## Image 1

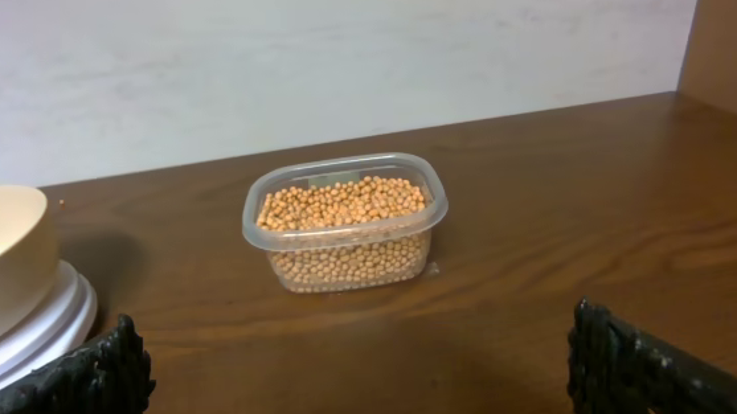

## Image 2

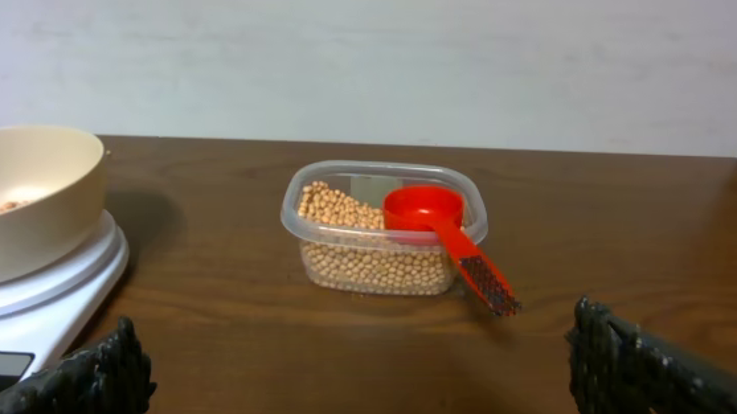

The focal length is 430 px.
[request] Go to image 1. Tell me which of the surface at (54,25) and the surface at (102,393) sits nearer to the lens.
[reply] surface at (102,393)
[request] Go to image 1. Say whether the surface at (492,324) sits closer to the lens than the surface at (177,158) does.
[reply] Yes.
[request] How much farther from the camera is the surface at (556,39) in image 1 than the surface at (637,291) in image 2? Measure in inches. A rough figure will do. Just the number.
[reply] 8
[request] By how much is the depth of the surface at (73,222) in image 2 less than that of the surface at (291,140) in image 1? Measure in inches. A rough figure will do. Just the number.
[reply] 12
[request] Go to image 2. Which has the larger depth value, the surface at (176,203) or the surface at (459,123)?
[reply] surface at (459,123)
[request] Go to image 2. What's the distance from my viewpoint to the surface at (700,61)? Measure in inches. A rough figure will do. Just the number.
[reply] 22
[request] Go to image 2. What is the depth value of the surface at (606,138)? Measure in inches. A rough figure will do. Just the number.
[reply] 24
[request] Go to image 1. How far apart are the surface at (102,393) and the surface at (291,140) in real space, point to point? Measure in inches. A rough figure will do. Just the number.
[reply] 21
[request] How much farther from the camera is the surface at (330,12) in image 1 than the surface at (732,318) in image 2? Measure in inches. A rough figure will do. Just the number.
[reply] 7
